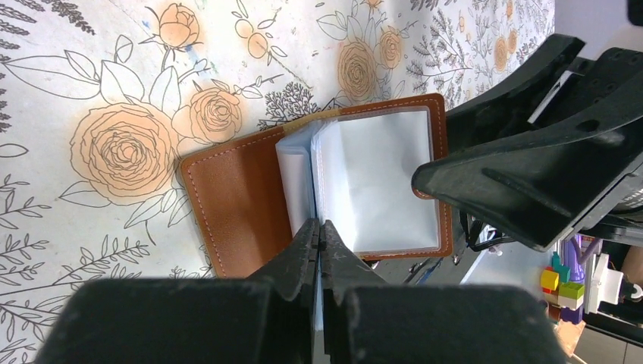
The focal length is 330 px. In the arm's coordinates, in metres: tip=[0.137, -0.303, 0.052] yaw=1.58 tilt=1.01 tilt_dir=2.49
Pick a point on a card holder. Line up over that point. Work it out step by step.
Card holder: at (230, 174)
Where the gripper would land: (274, 214)
Error right in the image ≈ -0.024 m
Error up in the image ≈ 0.023 m
Image right, in the arm's axes = (cos(yaw), sin(yaw)) = (cos(1.58), sin(1.58)) = (-0.009, 1.000)
Image up, in the arm's axes = (-sin(yaw), cos(yaw)) = (-1.000, -0.009)
Move = error right · image right + error up · image up = -0.024 · (-0.009, 1.000) + 0.023 · (-1.000, -0.009) = (-0.023, -0.024) m
New position = tip + move = (0.137, -0.303) + (-0.023, -0.024) = (0.114, -0.327) m
Distance to move = √((-0.023)² + (-0.024)²) = 0.033 m
Lined up already (within 0.02 m)? 0.033 ≥ 0.02, so no
